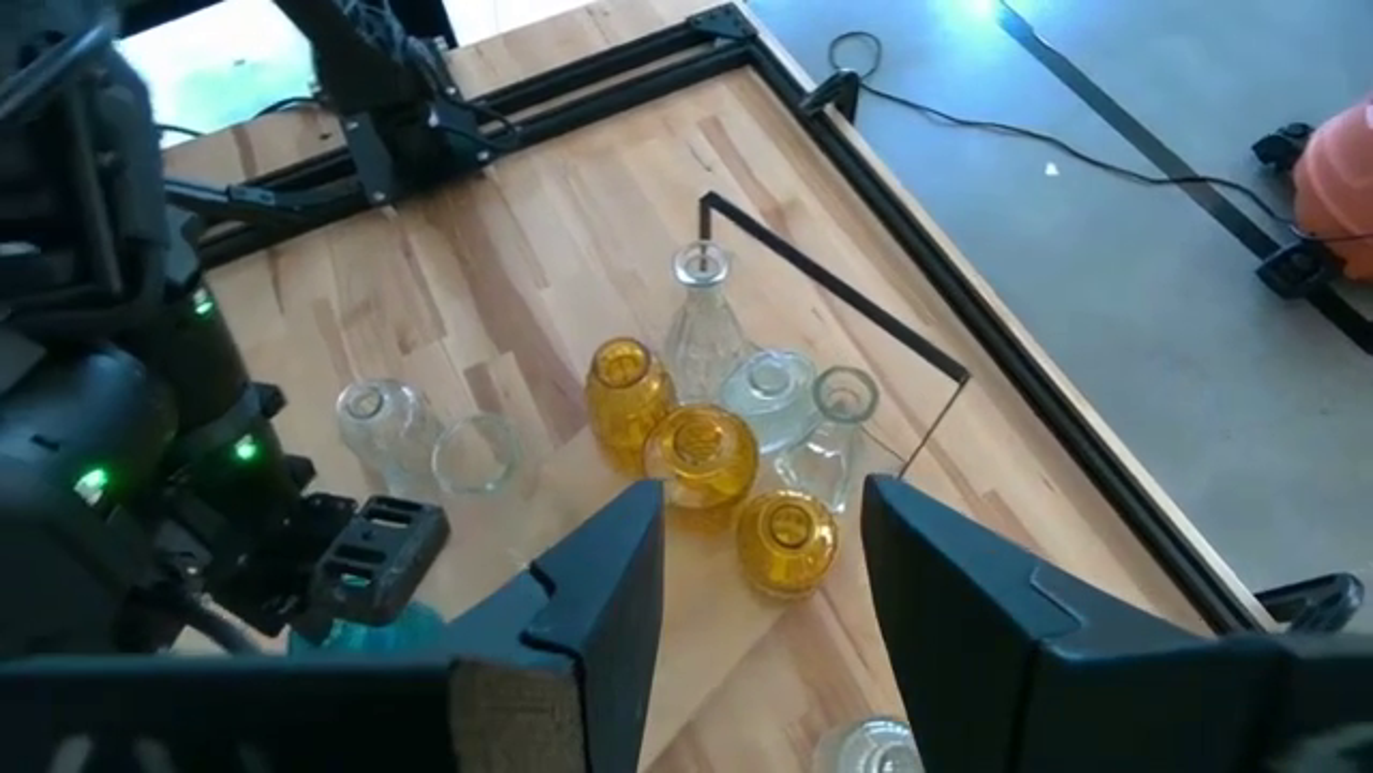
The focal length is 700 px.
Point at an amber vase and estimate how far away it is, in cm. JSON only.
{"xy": [702, 443], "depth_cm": 41.9}
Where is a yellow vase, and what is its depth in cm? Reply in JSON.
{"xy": [631, 398], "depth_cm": 43.2}
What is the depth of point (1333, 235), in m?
1.525
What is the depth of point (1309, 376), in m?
1.523
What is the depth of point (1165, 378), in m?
1.531
